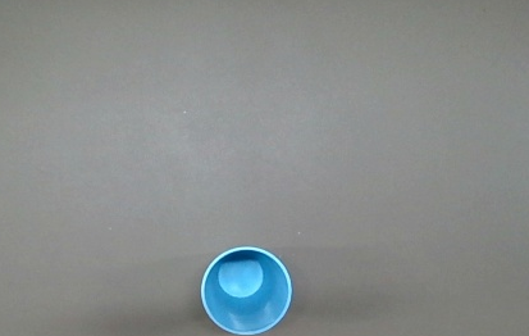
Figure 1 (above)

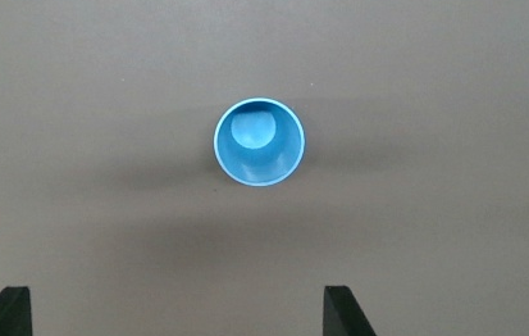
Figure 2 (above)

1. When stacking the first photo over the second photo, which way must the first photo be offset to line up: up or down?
up
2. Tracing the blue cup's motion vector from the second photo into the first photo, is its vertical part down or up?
down
